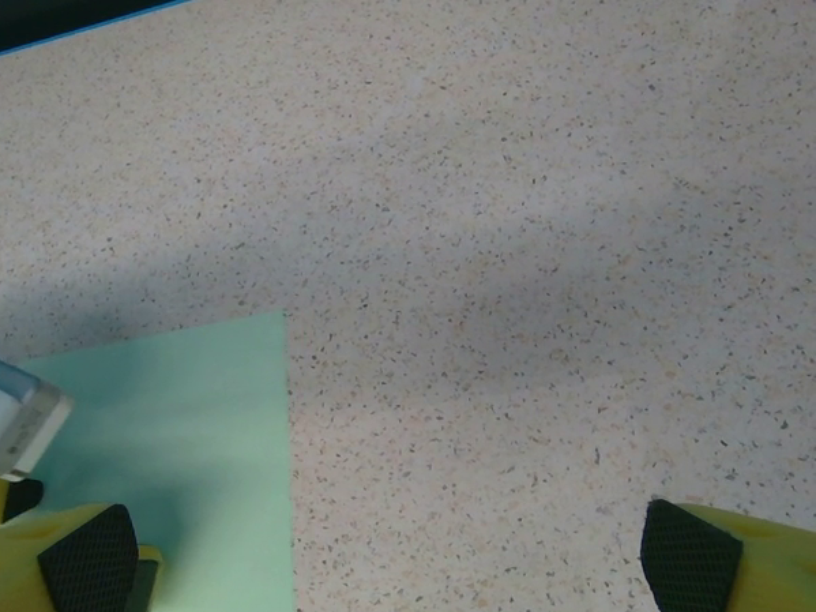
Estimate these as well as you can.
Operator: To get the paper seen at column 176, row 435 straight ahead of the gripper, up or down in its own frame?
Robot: Move the gripper down.
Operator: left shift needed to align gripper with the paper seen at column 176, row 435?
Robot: yes
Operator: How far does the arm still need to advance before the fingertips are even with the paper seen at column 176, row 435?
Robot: 0.188 m in the pointing direction.
